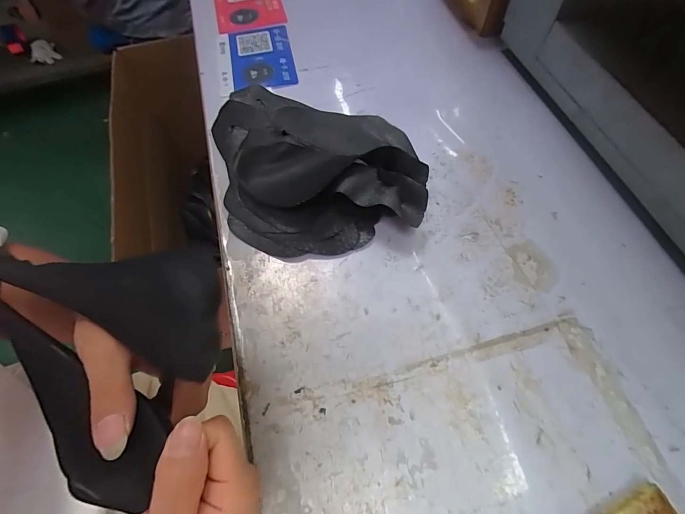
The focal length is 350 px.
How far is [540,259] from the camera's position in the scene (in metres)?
0.38

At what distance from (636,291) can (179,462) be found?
0.43 m

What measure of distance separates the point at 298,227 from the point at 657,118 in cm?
38.1

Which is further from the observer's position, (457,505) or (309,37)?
(309,37)

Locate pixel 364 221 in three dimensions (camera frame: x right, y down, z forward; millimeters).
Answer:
(25, -41, 403)

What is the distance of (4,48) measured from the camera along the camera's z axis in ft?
5.99

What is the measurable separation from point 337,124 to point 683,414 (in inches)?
18.78

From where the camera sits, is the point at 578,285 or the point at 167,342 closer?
the point at 167,342

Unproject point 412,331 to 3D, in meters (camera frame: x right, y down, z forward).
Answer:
(0.070, 0.075, 0.352)

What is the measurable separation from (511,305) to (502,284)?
2.5 cm

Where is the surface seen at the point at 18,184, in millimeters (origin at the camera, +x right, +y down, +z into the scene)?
(-1640, -367, 1760)

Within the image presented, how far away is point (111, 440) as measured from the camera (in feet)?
0.64

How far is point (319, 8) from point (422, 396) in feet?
2.91

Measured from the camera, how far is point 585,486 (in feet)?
0.93

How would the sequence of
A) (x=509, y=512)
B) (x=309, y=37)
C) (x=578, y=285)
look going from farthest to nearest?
(x=309, y=37)
(x=578, y=285)
(x=509, y=512)

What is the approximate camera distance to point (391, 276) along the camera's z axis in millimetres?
383

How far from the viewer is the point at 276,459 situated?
304mm

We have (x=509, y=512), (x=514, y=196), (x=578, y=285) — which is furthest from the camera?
(x=514, y=196)

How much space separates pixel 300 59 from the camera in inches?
38.50

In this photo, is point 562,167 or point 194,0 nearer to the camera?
point 562,167

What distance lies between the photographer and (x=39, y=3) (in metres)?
1.67

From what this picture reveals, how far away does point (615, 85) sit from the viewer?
1.212 ft

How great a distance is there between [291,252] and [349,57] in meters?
0.87
